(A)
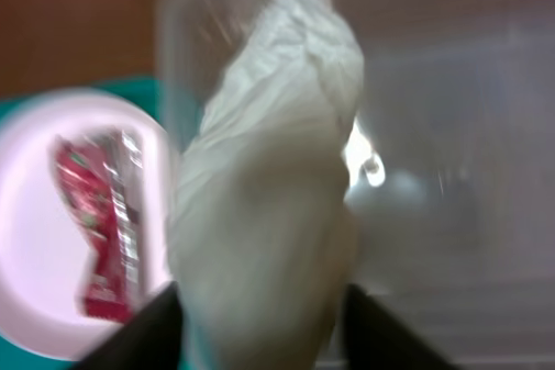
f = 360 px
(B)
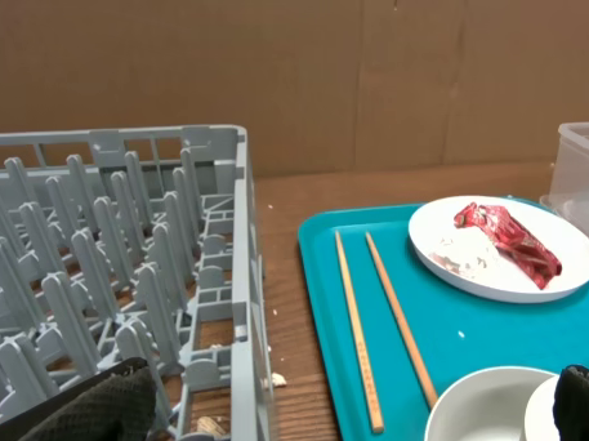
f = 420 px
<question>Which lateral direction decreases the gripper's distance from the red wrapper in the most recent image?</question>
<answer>right</answer>
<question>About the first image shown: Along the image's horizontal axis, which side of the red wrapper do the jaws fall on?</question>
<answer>right</answer>
